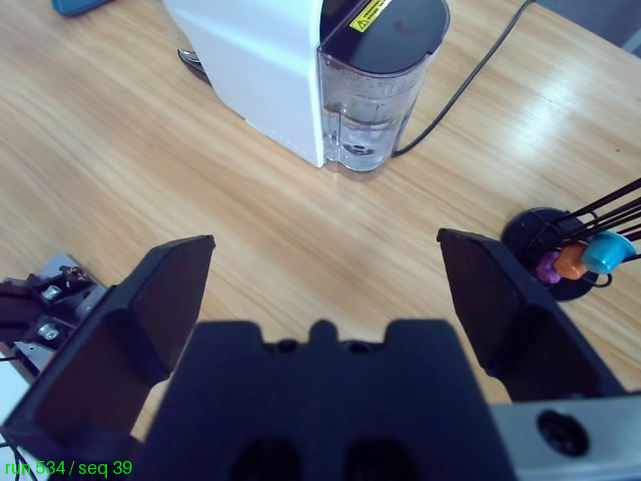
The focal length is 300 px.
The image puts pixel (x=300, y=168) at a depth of 380 millimetres.
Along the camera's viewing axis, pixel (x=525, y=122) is 387 millimetres out.
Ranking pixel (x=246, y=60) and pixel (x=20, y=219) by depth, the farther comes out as pixel (x=20, y=219).
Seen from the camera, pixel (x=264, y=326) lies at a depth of 333 millimetres.
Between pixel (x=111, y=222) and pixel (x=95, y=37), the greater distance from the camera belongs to pixel (x=95, y=37).
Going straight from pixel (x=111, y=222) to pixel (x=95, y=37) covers 318 millimetres.
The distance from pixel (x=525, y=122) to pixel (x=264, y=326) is 419 millimetres.
